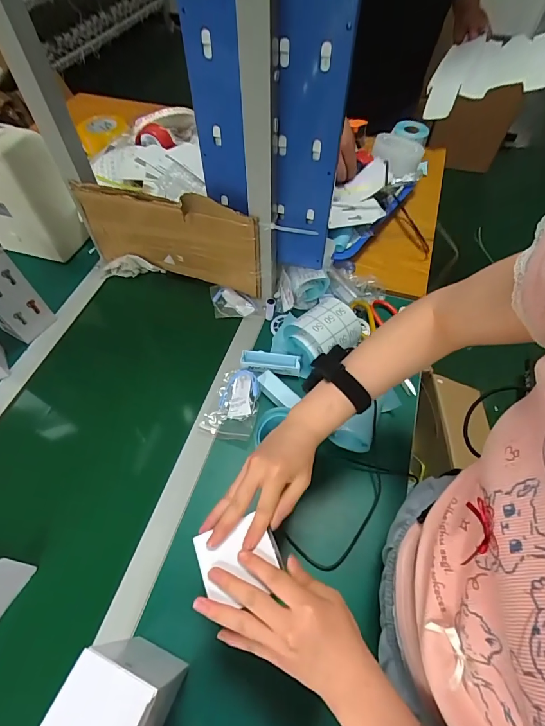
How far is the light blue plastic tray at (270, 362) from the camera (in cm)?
63.7
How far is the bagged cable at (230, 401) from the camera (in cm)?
60.7
